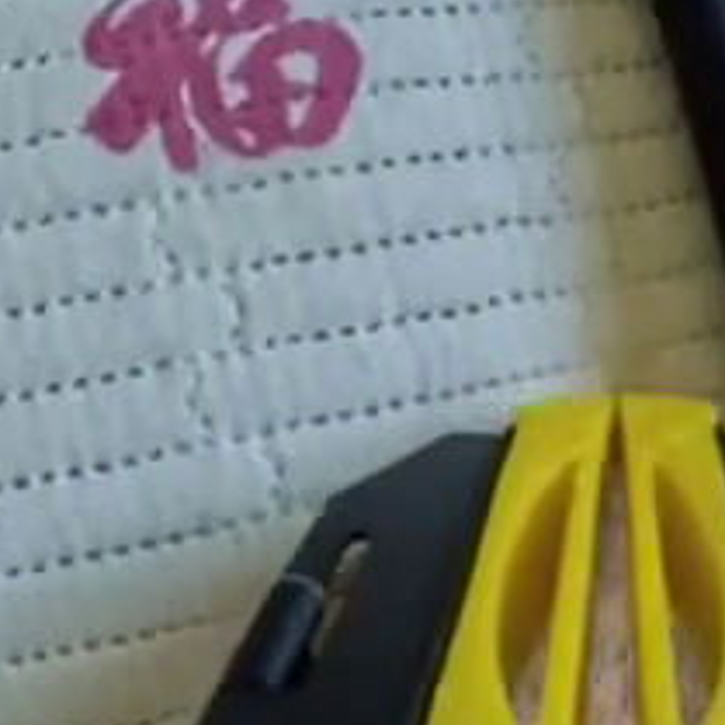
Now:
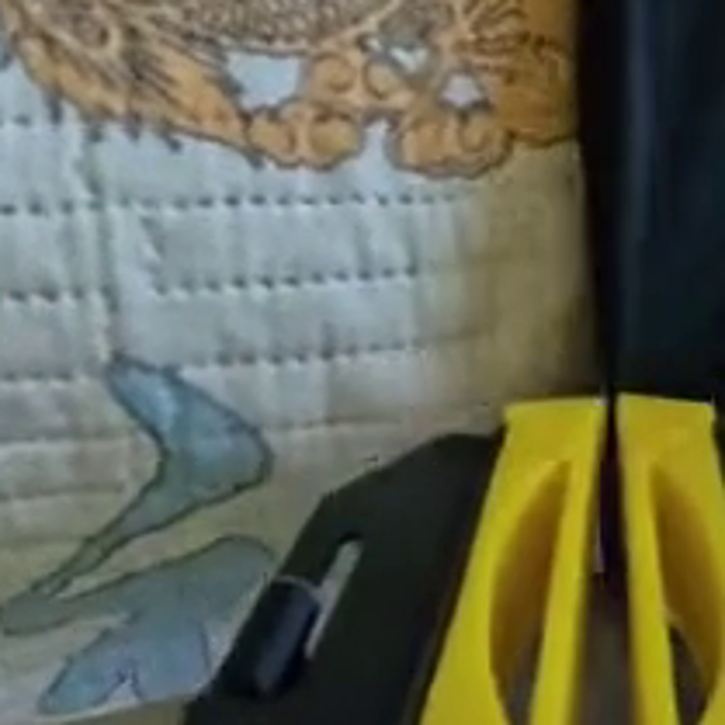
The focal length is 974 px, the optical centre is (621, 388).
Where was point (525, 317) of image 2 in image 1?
out of view
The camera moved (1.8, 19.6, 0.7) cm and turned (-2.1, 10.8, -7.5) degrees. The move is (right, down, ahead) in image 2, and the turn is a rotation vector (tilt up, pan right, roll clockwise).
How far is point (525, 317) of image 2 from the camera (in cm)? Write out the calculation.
Same point in image 1: out of view, so can't triangulate
Depth by eye ≈ 17.6 cm
